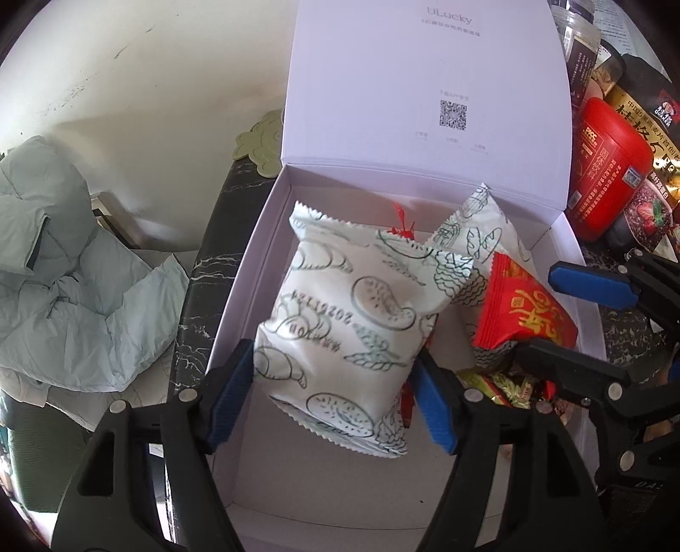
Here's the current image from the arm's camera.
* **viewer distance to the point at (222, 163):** 40.8 cm
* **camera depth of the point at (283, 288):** 10.2 cm
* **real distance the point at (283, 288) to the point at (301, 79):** 14.2 cm
